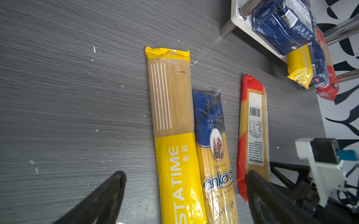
Question: If I wanted my jaws lined up with the yellow bag at x=172, y=120, how far would I slide sideways in millimeters? Return JSON. Positive means right.
Answer: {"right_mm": -16}

Question: Distance of the yellow bag at x=172, y=120 from the lens in millimeters? Return JSON.
Answer: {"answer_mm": 200}

